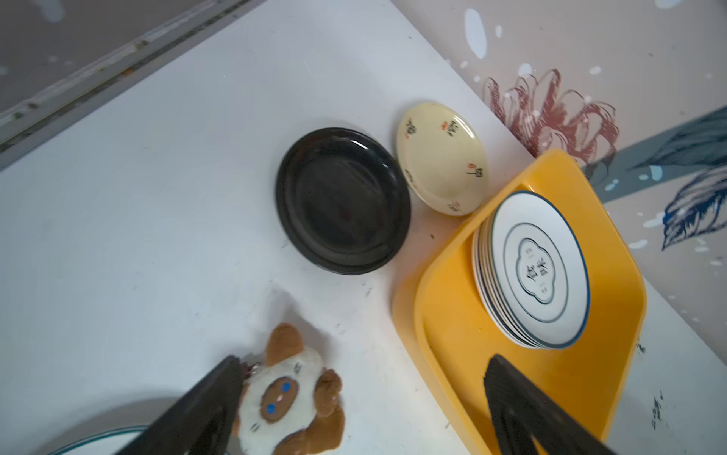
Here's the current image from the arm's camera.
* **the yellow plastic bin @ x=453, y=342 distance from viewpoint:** 29cm
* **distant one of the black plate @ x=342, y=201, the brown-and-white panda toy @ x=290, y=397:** The black plate
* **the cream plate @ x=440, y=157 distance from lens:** 36cm
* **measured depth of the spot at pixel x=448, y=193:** 34cm
